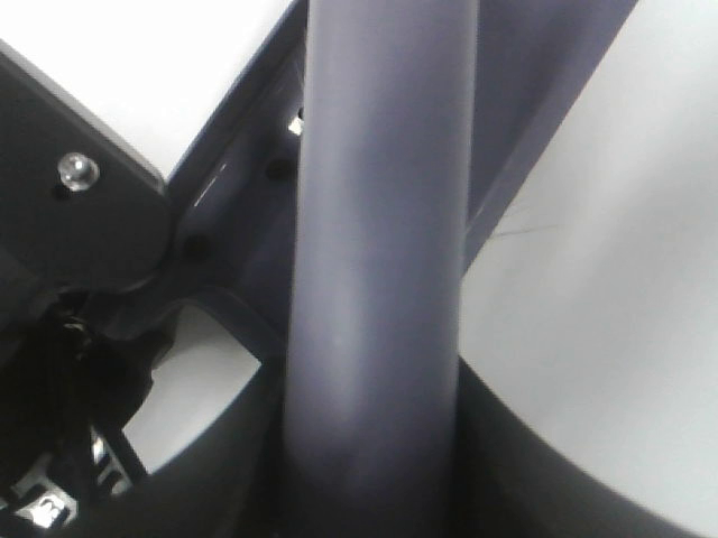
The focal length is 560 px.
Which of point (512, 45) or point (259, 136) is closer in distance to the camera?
point (512, 45)

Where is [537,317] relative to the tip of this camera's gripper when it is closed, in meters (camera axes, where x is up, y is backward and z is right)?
(0.007, -0.082, 0.064)

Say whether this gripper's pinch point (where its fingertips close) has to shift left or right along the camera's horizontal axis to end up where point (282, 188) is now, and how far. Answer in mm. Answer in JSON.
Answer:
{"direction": "left", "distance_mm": 30}

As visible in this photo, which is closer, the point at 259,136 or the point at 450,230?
the point at 450,230

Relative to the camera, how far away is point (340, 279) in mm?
89

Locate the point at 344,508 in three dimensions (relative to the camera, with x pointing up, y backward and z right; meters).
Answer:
(-0.040, -0.088, -0.002)

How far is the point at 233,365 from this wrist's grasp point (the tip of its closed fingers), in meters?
0.122

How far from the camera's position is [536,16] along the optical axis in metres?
0.188

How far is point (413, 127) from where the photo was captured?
0.296 feet

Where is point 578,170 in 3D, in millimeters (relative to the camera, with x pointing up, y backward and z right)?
(28, -197, 77)

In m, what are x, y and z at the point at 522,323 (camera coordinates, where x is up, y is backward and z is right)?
(-0.027, -0.204, 0.059)

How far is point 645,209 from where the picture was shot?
0.637 ft

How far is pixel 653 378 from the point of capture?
197 millimetres

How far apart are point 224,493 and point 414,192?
5.1 centimetres

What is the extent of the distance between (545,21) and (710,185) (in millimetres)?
78

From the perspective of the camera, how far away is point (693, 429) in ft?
0.640

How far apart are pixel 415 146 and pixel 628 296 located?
14.0 centimetres

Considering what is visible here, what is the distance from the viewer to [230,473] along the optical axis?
0.074 m

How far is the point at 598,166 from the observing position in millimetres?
196

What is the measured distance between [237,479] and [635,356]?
168mm

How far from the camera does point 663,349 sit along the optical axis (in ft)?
0.642

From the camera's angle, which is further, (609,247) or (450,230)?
(609,247)

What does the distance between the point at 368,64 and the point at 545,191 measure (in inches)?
5.01

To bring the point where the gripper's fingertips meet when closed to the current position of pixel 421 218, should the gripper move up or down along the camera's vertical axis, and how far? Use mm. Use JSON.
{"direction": "up", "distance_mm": 36}

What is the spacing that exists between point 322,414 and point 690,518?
177 mm
